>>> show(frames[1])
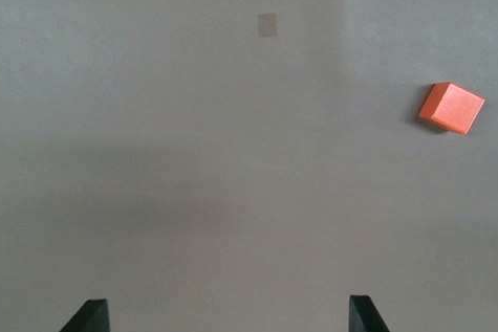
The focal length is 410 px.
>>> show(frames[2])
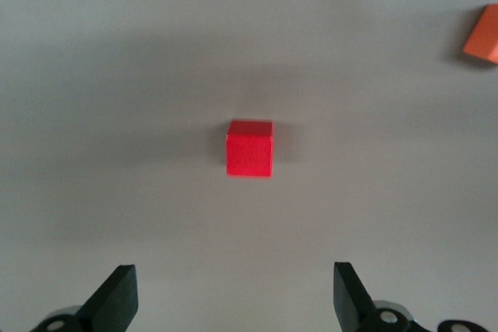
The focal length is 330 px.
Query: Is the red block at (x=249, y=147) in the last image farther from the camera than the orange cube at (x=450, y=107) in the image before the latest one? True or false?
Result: false
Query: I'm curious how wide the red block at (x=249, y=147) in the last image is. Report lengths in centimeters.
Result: 5.0
